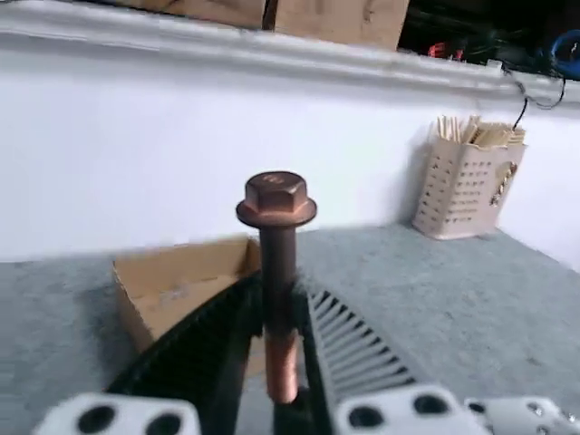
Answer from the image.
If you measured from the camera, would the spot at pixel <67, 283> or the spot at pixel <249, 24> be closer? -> the spot at pixel <67, 283>
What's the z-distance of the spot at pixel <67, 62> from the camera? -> around 426 mm
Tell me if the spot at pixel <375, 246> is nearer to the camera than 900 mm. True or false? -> true
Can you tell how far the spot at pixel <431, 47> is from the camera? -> around 697 mm
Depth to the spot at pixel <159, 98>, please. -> around 478 mm
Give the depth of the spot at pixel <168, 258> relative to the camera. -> around 420 mm
